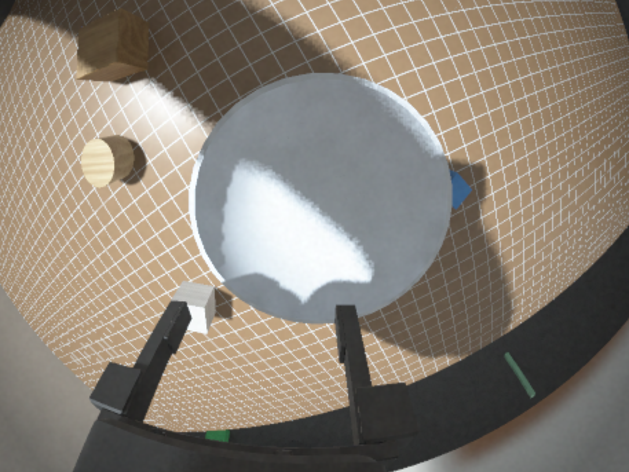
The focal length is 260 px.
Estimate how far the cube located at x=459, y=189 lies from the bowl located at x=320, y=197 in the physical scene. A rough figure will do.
0.09 m.
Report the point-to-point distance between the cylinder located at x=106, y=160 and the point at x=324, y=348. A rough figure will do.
0.23 m.
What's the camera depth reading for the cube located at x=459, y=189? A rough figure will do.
0.15 m.
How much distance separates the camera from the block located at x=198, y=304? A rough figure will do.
0.17 m.
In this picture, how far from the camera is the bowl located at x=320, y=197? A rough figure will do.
0.16 m.
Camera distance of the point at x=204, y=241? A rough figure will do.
0.14 m.
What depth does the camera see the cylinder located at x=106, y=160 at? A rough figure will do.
0.12 m.
